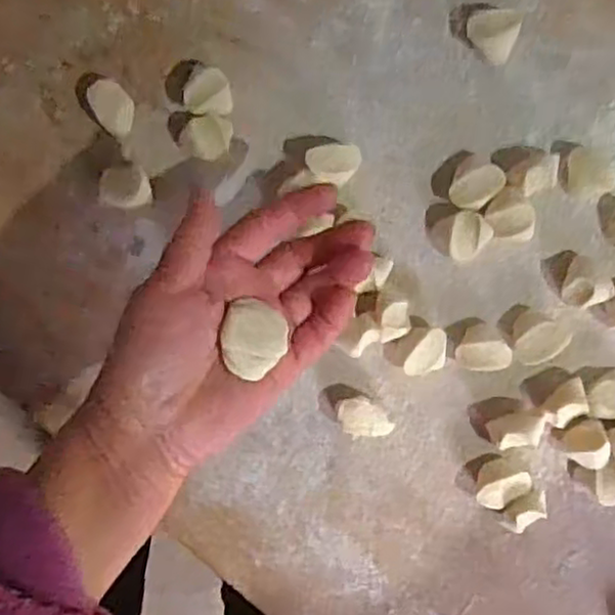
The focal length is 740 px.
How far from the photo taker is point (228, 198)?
0.423 metres

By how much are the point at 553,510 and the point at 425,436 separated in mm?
90

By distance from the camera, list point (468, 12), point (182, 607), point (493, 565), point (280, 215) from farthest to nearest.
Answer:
1. point (182, 607)
2. point (493, 565)
3. point (468, 12)
4. point (280, 215)

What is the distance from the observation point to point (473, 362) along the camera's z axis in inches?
16.61

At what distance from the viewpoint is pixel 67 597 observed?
0.302m

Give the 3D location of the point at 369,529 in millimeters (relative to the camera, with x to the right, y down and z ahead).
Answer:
(38, 135, 450)

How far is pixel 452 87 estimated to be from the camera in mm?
422

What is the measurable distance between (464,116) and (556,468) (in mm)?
218

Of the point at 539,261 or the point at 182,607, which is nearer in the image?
the point at 539,261

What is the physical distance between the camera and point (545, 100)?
0.419 meters

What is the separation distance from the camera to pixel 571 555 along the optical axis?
0.449m

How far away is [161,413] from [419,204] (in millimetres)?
198

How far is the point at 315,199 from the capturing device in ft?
1.229

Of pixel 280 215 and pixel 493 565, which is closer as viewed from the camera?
pixel 280 215

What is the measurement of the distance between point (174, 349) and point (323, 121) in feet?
0.568

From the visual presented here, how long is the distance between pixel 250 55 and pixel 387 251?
137 mm

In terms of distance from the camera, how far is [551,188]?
16.50 inches

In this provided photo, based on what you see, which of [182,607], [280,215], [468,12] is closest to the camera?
[280,215]

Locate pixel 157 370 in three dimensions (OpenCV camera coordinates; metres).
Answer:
(-0.067, 0.028, 0.330)

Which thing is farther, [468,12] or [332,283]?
[468,12]

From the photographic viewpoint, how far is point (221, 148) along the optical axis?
16.33 inches

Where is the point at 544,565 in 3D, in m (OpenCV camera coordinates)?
(0.146, 0.158, 0.451)

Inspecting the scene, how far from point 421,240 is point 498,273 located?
0.166 ft
